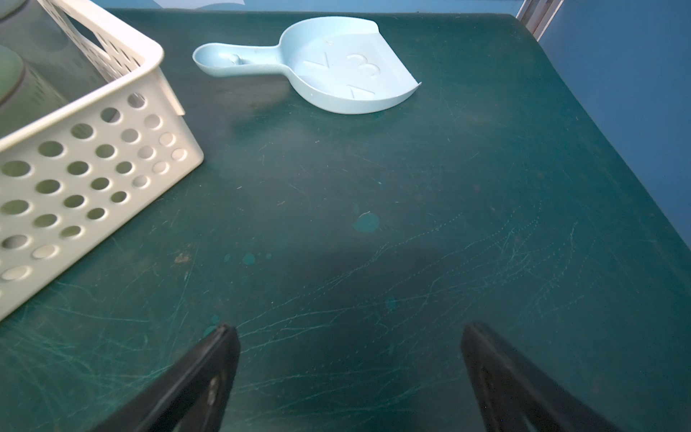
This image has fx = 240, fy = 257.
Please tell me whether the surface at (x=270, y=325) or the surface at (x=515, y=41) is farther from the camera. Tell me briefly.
Looks like the surface at (x=515, y=41).
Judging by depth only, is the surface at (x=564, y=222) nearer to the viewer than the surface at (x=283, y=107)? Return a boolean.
True
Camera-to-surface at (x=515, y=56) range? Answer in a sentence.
It's about 31.5 cm away.
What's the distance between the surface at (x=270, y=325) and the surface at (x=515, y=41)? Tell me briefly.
About 43.7 cm apart.
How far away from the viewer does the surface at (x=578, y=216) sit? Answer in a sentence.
Its depth is about 19.8 cm.
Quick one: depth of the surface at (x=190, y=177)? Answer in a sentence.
The depth is 19.8 cm.
